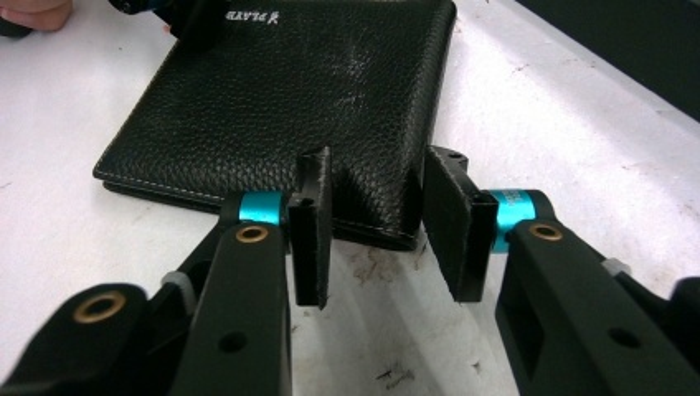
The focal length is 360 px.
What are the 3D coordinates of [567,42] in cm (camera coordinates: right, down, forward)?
(8.8, -6.3, 14.3)

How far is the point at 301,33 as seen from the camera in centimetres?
13.6

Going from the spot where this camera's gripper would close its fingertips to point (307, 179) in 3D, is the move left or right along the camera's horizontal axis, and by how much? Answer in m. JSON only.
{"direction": "left", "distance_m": 0.018}

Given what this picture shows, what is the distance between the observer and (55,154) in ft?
0.485

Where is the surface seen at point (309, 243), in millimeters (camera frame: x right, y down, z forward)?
(-8, 9, 73)

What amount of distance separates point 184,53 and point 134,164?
5.3 cm

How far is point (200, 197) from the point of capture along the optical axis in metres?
0.107

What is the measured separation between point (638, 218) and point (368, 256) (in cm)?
8.0

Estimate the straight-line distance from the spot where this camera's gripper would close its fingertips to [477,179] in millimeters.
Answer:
36

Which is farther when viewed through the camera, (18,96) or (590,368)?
(18,96)

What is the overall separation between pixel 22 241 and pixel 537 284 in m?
0.164

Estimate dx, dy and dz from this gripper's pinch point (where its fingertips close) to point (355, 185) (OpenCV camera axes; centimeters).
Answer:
(-0.7, -1.0, -1.1)

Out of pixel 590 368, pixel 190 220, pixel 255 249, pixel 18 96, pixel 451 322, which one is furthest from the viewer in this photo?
pixel 18 96

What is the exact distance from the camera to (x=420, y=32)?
0.423 feet

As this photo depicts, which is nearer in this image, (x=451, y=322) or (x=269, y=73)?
(x=451, y=322)

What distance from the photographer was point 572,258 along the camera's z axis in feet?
0.209

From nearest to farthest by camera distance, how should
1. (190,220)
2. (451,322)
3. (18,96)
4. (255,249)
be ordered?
(255,249) < (451,322) < (190,220) < (18,96)

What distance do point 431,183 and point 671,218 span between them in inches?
2.91

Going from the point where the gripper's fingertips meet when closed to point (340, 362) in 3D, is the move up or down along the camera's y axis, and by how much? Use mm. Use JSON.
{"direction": "down", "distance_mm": 38}

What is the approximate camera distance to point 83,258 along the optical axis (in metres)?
0.122

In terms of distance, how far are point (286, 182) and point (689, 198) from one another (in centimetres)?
11.9

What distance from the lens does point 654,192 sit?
0.356 ft

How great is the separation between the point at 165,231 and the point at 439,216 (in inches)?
3.64

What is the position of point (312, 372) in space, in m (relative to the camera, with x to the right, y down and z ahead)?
(-0.010, 0.047, 0.096)

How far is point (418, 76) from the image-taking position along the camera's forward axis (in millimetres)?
117

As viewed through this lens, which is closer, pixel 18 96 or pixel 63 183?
pixel 63 183

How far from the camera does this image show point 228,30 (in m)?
0.144
